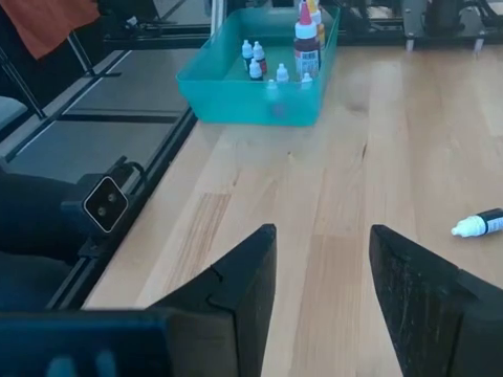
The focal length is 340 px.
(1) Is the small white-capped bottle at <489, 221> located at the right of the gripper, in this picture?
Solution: Yes.
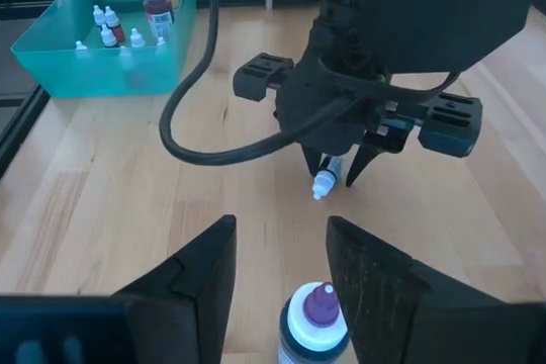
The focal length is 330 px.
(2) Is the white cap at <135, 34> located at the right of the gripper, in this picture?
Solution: No.
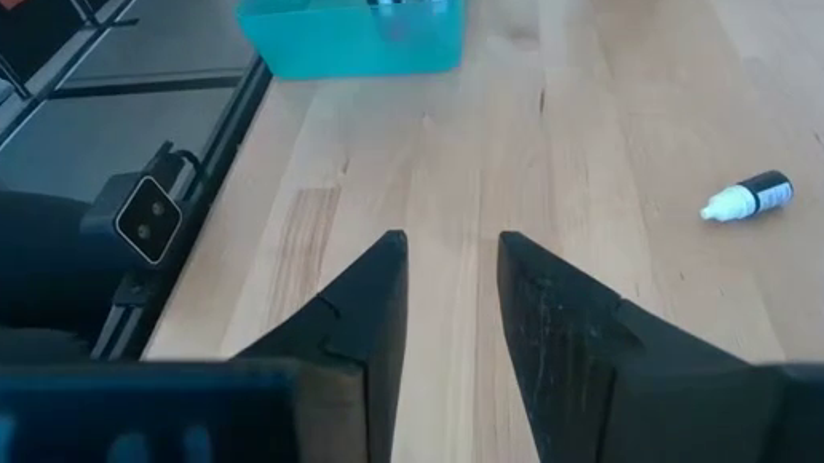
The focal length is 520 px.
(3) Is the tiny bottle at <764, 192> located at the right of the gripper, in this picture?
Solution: Yes.
